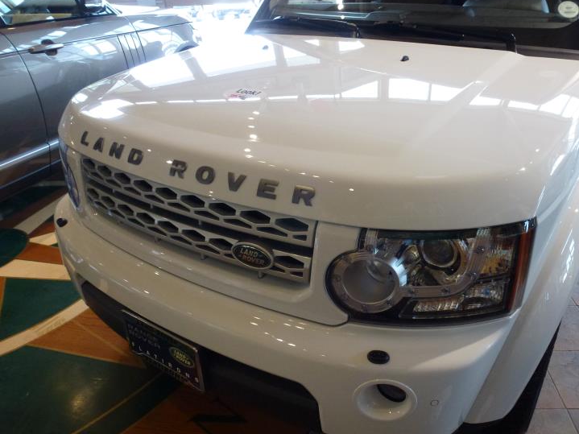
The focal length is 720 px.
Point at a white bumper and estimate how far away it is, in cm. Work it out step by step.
Location: (341, 350)
Opposite edges: (76, 282), (547, 342)
Apparent size = sqrt((547 - 76)^2 + (342 - 282)^2) = 475 px
True size: about 112.7 cm
Depth = focal length * true size / apparent size = 720 * 112.7 / 475 = 170.8 cm
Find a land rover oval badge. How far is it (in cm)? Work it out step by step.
Location: (253, 255)
Opposite edges: (233, 247), (272, 263)
Apparent size = sqrt((272 - 233)^2 + (263 - 247)^2) = 42 px
True size: about 10.2 cm
Depth = focal length * true size / apparent size = 720 * 10.2 / 42 = 174.9 cm
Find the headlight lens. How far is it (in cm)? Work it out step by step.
Location: (433, 274)
Opposite edges: (328, 286), (527, 263)
Apparent size = sqrt((527 - 328)^2 + (286 - 263)^2) = 200 px
True size: about 45.2 cm
Depth = focal length * true size / apparent size = 720 * 45.2 / 200 = 162.7 cm
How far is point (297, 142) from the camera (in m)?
1.701
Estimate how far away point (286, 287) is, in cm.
173.0
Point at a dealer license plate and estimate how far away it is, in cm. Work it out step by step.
Location: (164, 350)
Opposite edges: (123, 312), (203, 380)
Apparent size = sqrt((203 - 123)^2 + (380 - 312)^2) = 105 px
True size: about 27.8 cm
Depth = focal length * true size / apparent size = 720 * 27.8 / 105 = 190.6 cm
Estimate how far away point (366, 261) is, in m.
1.608
